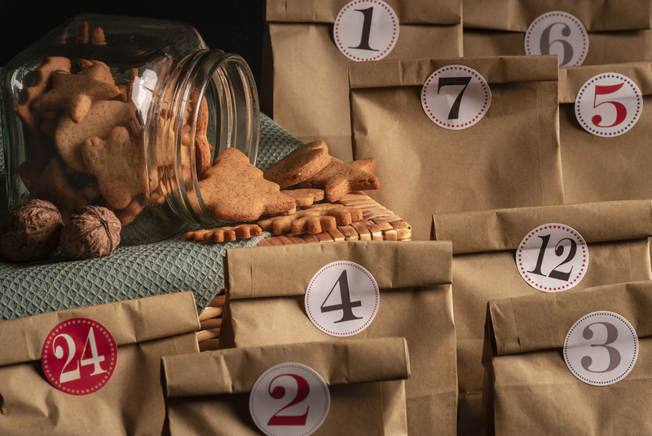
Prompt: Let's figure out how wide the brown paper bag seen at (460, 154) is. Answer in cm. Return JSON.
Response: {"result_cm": 11.7}

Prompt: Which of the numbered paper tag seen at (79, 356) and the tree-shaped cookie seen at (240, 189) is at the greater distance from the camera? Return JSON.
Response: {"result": "tree-shaped cookie"}

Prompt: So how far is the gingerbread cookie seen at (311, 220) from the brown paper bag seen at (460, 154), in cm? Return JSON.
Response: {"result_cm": 10.0}

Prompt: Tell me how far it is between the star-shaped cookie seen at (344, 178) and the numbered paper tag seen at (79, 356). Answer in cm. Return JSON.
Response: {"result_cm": 18.8}

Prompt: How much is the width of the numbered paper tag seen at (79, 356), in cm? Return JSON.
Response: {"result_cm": 3.4}

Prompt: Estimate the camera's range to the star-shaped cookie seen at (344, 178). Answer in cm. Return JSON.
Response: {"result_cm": 50.9}

